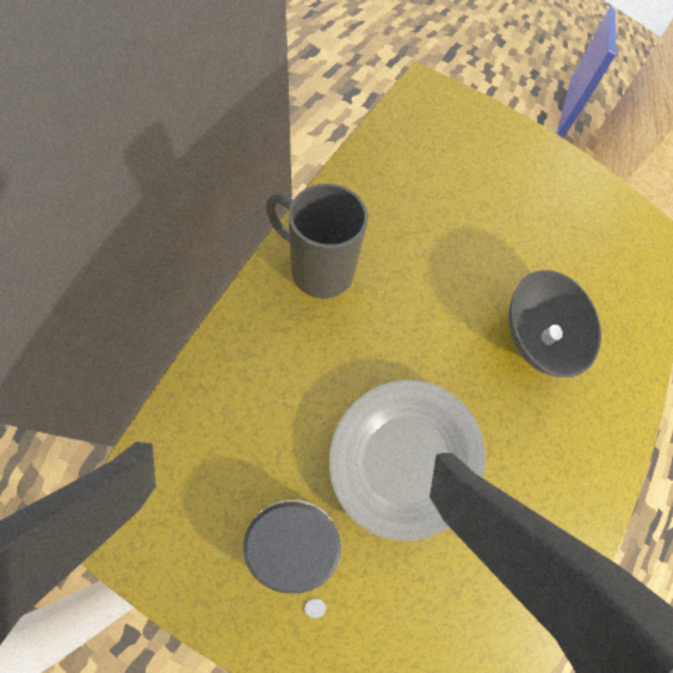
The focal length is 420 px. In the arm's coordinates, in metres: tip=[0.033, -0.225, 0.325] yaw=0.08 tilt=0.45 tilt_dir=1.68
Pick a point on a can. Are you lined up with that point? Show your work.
Can: pixel (292, 547)
Spot straight below the gripper: (297, 472)
Offset right in the picture ≈ -0.002 m
Offset up in the picture ≈ -0.066 m
Picture right, in the arm's axes = (cos(yaw), sin(yaw)) = (cos(0.08), sin(0.08)) = (0.997, 0.080)
Picture up, in the arm's axes = (-sin(yaw), cos(yaw)) = (-0.080, 0.997)
Move = offset right · picture right + offset up · picture up = -0.002 · (0.997, 0.080) + (-0.066) · (-0.080, 0.997) = (0.003, -0.066) m
Target = tip + move = (0.033, -0.225) + (0.003, -0.066) = (0.036, -0.291) m
Distance to move = √(0.003² + (-0.066)²) = 0.066 m
Lined up (within 0.02 m)? 0.066 ≥ 0.02, so no
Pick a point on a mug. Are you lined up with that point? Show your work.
Mug: pixel (321, 225)
Spot straight below the gripper: (297, 472)
Offset right in the picture ≈ 0.017 m
Offset up in the picture ≈ 0.242 m
Picture right, in the arm's axes = (cos(yaw), sin(yaw)) = (cos(0.08), sin(0.08)) = (0.997, 0.080)
Picture up, in the arm's axes = (-sin(yaw), cos(yaw)) = (-0.080, 0.997)
Move = offset right · picture right + offset up · picture up = 0.017 · (0.997, 0.080) + 0.242 · (-0.080, 0.997) = (-0.002, 0.243) m
Target = tip + move = (0.033, -0.225) + (-0.002, 0.243) = (0.031, 0.018) m
Distance to move = √((-0.002)² + 0.243²) = 0.243 m
Lined up (within 0.02 m)? 0.243 ≥ 0.02, so no
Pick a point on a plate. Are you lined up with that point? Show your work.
Plate: pixel (400, 456)
Spot straight below the gripper: (297, 472)
Offset right in the picture ≈ 0.098 m
Offset up in the picture ≈ 0.016 m
Picture right, in the arm's axes = (cos(yaw), sin(yaw)) = (cos(0.08), sin(0.08)) = (0.997, 0.080)
Picture up, in the arm's axes = (-sin(yaw), cos(yaw)) = (-0.080, 0.997)
Move = offset right · picture right + offset up · picture up = 0.098 · (0.997, 0.080) + 0.016 · (-0.080, 0.997) = (0.096, 0.024) m
Target = tip + move = (0.033, -0.225) + (0.096, 0.024) = (0.129, -0.201) m
Distance to move = √(0.096² + 0.024²) = 0.099 m
Lined up (within 0.02 m)? 0.099 ≥ 0.02, so no
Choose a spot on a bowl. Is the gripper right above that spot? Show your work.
Bowl: pixel (547, 309)
Spot straight below the gripper: (297, 472)
Offset right in the picture ≈ 0.283 m
Offset up in the picture ≈ 0.174 m
Picture right, in the arm's axes = (cos(yaw), sin(yaw)) = (cos(0.08), sin(0.08)) = (0.997, 0.080)
Picture up, in the arm's axes = (-sin(yaw), cos(yaw)) = (-0.080, 0.997)
Move = offset right · picture right + offset up · picture up = 0.283 · (0.997, 0.080) + 0.174 · (-0.080, 0.997) = (0.268, 0.196) m
Target = tip + move = (0.033, -0.225) + (0.268, 0.196) = (0.301, -0.029) m
Distance to move = √(0.268² + 0.196²) = 0.332 m
Lined up (within 0.02 m)? 0.332 ≥ 0.02, so no
